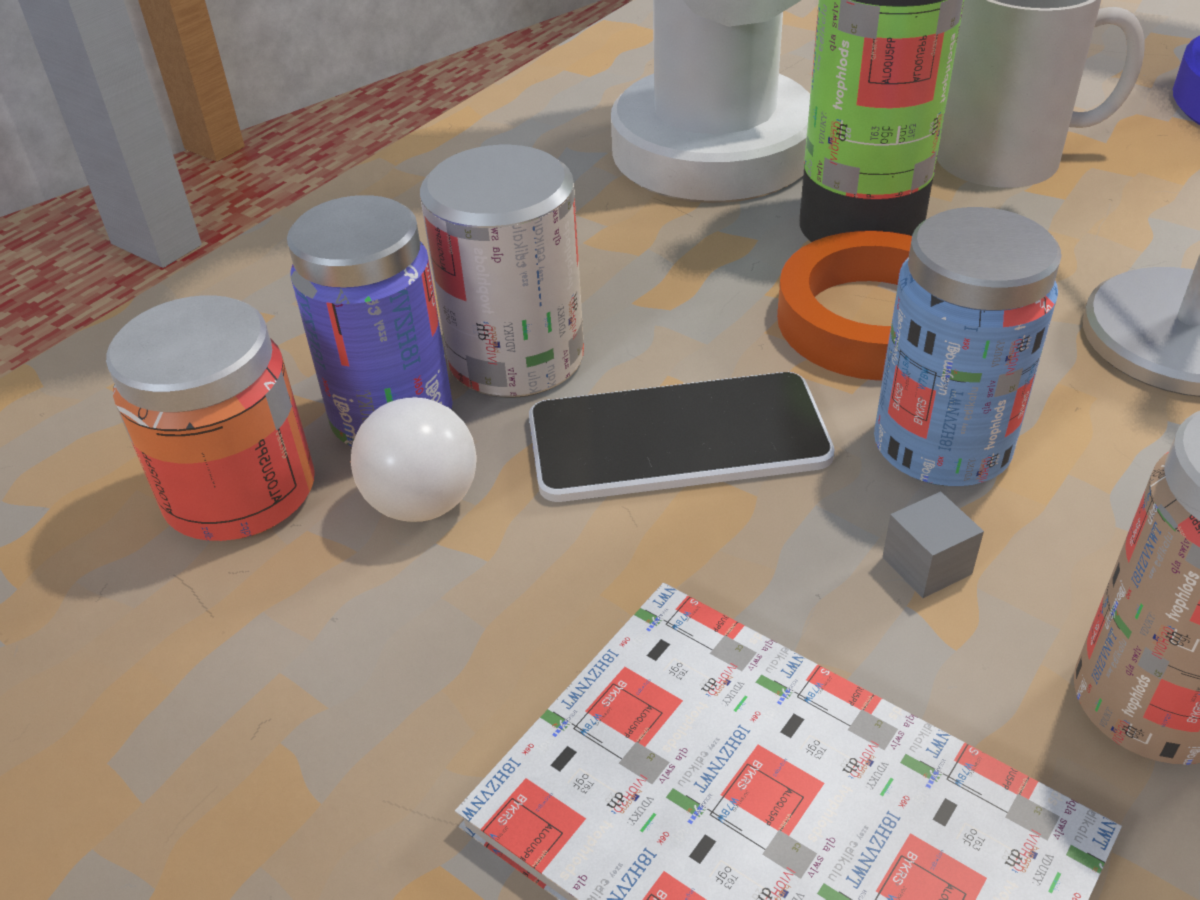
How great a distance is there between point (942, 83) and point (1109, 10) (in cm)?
15.6

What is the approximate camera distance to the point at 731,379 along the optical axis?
591mm

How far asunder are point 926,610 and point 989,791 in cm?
9.3

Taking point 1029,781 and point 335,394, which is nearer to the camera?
point 1029,781

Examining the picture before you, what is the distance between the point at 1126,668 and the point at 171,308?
41.4 cm

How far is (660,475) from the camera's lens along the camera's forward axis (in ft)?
1.77

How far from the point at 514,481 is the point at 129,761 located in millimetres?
207

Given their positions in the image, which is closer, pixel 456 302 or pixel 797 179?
pixel 456 302

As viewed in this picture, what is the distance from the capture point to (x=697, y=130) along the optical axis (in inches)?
28.79

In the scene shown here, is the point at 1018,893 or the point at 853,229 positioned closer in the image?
the point at 1018,893

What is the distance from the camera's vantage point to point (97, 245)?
2457 millimetres

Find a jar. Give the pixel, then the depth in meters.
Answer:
(367, 308), 0.507 meters

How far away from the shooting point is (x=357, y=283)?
0.50 meters

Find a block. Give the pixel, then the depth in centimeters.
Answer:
(932, 544), 47.6 centimeters

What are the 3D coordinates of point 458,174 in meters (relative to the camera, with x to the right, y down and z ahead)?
(-0.068, -0.133, 0.553)

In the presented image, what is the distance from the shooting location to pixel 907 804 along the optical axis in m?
0.41

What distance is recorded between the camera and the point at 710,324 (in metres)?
0.64

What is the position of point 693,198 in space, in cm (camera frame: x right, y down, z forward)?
(6.0, -16.0, 73.2)

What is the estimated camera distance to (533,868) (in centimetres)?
40.0
